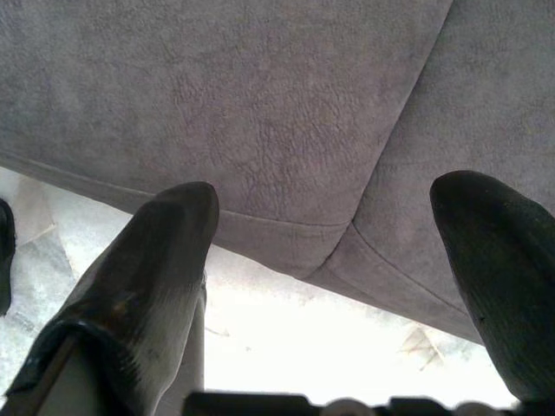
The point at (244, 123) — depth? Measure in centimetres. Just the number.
20.2
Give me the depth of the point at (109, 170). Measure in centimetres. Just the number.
21.0
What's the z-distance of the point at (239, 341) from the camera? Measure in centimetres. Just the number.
64.9
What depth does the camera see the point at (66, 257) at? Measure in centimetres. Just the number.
61.8
